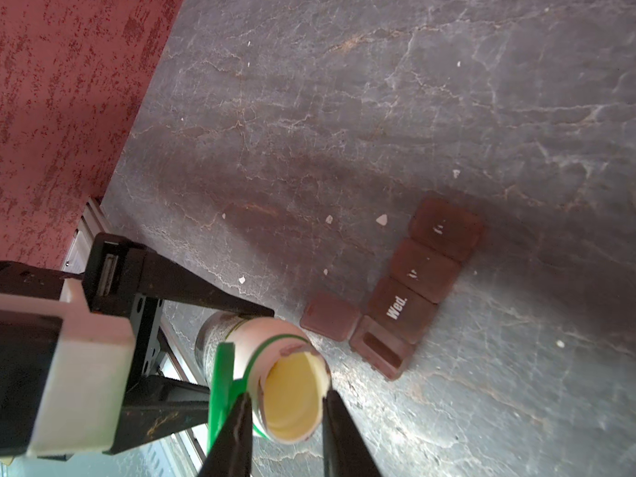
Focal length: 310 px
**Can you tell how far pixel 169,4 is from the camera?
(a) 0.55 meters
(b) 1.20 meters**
(a) 0.55 meters

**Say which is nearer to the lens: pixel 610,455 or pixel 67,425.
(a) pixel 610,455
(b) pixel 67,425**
(b) pixel 67,425

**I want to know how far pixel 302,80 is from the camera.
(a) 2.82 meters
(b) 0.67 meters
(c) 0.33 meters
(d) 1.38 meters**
(c) 0.33 meters

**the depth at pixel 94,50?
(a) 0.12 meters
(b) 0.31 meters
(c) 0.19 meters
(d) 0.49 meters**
(d) 0.49 meters

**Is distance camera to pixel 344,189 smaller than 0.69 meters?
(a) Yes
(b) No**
(a) Yes

